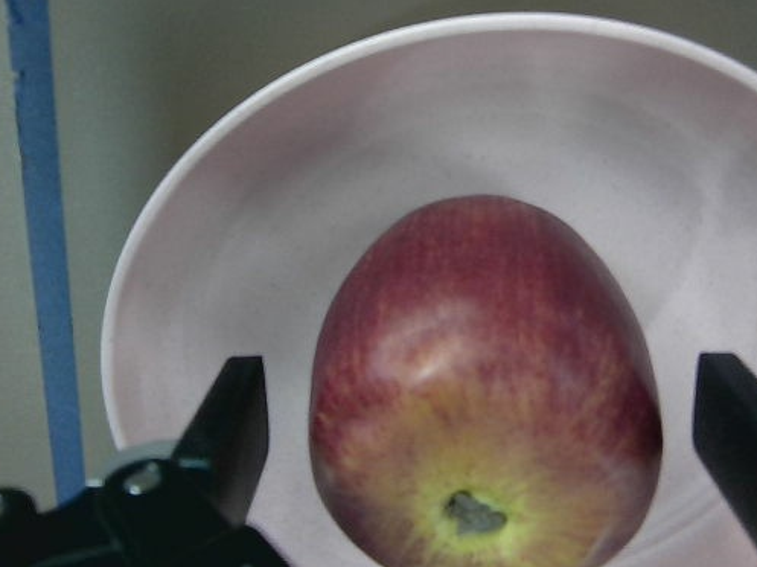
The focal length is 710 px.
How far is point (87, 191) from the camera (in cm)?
18.2
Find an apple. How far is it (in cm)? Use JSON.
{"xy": [486, 421], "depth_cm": 11.9}
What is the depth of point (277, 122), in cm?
15.3
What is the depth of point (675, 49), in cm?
13.9
